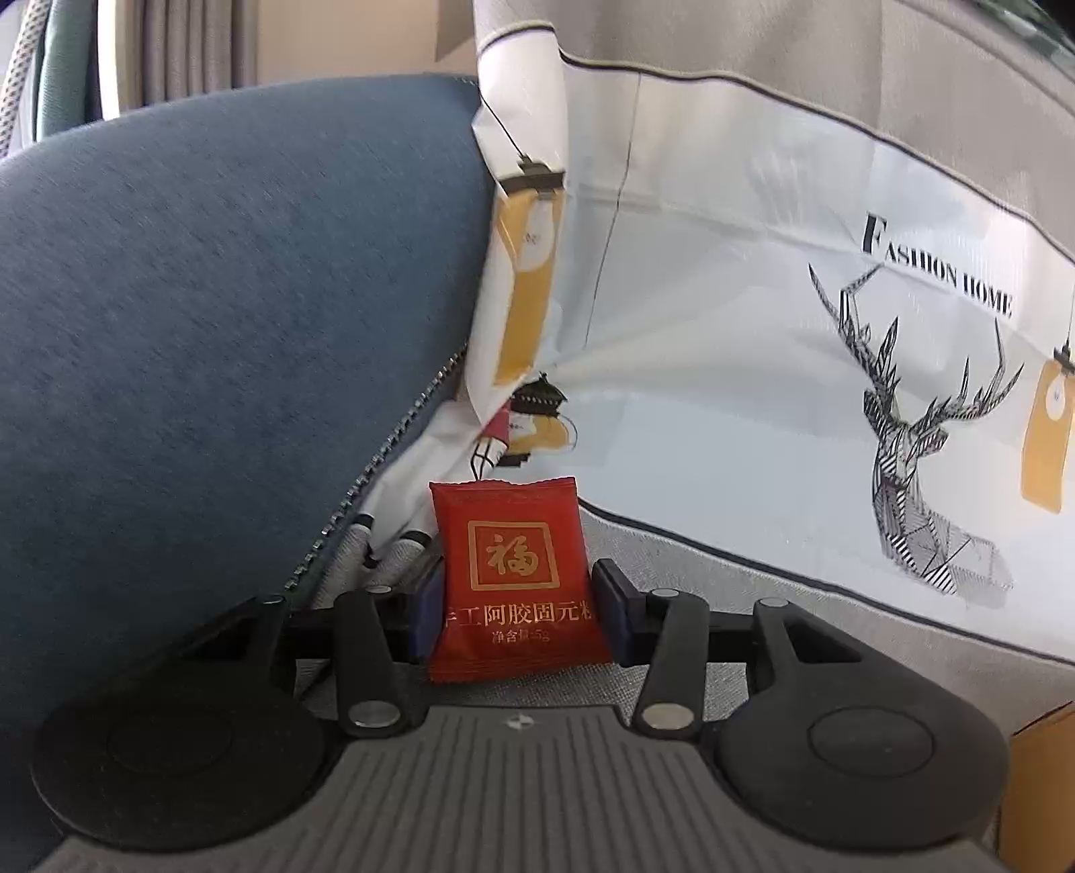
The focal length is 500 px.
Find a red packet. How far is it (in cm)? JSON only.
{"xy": [517, 583], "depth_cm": 14.6}
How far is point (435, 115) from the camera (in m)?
0.18
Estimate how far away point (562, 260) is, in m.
0.29
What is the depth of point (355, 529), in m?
0.17
